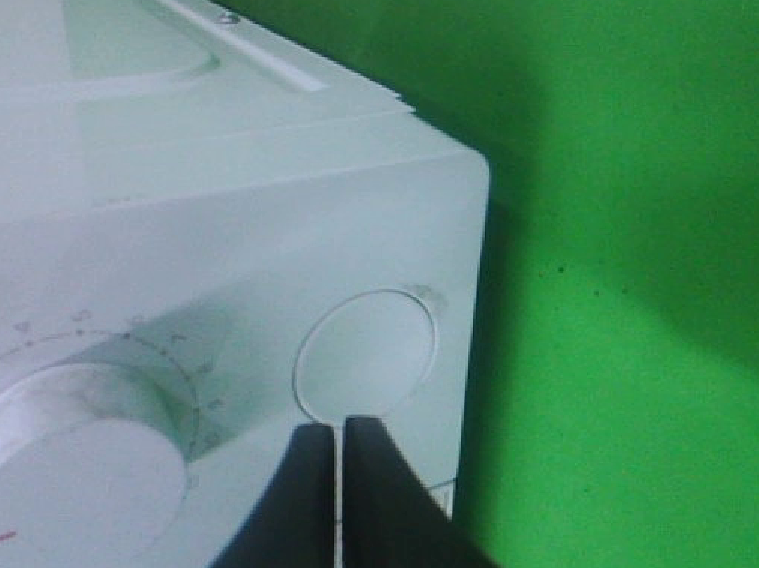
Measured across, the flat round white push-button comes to 33 millimeters.
